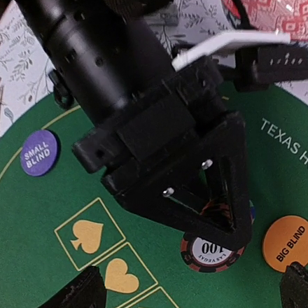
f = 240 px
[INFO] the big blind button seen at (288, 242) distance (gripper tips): 0.117 m
